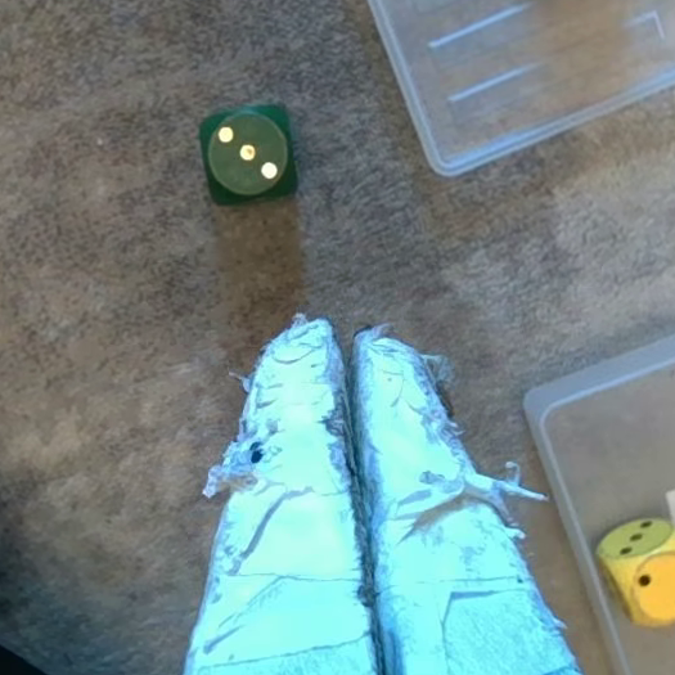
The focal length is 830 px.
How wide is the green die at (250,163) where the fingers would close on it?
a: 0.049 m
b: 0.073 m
a
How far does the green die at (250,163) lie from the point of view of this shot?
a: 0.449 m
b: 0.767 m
a
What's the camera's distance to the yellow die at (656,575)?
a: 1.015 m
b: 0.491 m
b
